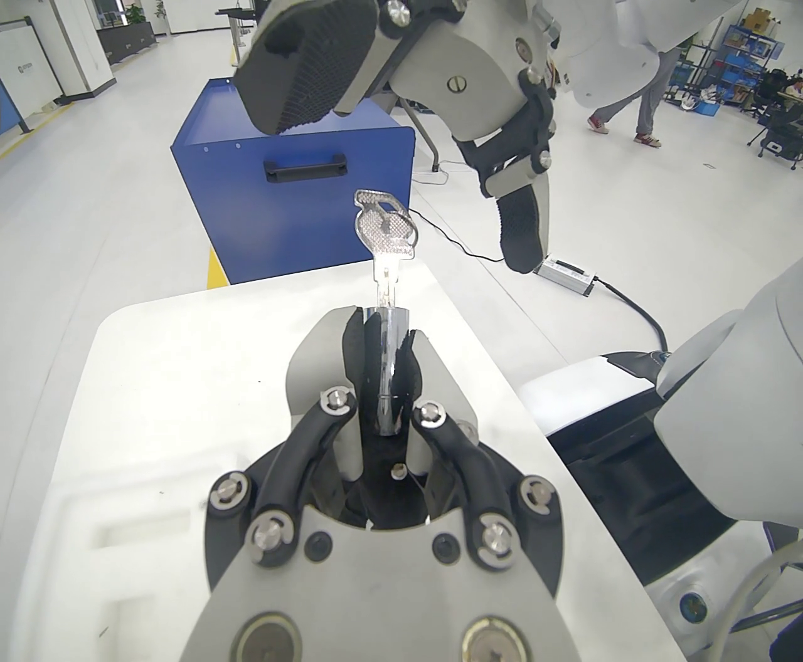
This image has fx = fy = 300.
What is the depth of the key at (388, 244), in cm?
14.1
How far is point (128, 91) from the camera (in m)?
3.986
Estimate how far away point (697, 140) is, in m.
3.343
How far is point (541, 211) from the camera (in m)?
0.139
